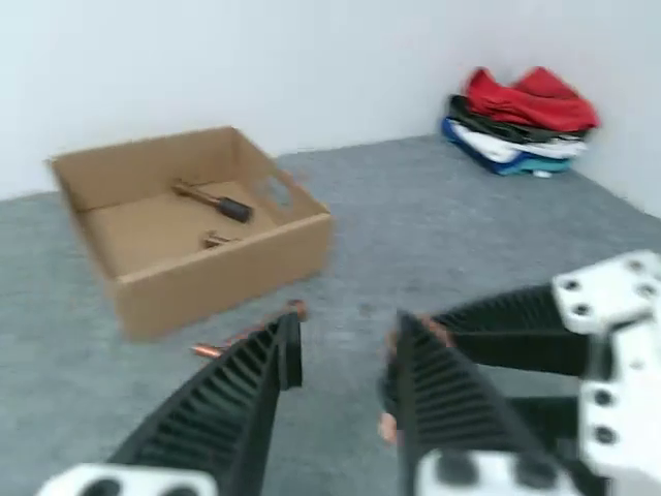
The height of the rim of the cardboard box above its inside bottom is 6.4 cm.
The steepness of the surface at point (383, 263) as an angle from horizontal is 0°.
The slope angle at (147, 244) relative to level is 1°.
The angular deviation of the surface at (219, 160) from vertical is 1°.
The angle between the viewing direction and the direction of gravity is 51°.
